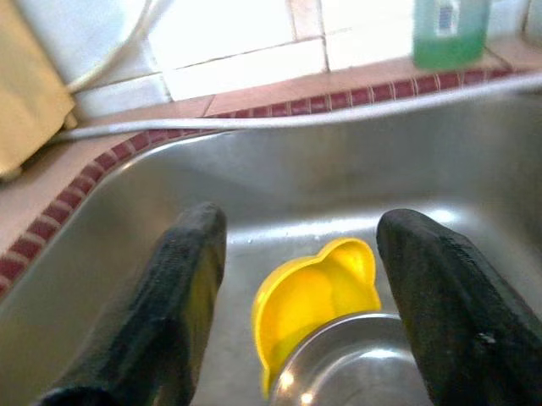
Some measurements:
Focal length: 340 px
From the camera's point of view, is the spot at column 251, row 282 or the steel bowl at column 356, row 368 farther away?
=> The spot at column 251, row 282.
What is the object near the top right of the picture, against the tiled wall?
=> It is a clear bottle with green liquid in it.
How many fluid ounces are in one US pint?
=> 16 fluid ounces
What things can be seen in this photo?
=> A metal sink holds a yellow dish and a shiny metal bowl, with dark gripper fingers in front, and a hose and a bottle of green liquid behind.
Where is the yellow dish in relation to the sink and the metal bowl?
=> The yellow dish is in the sink, next to the metal bowl and partly behind it.
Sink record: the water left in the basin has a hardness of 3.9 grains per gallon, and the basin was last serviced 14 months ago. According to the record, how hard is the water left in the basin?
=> 3.9 grains per gallon
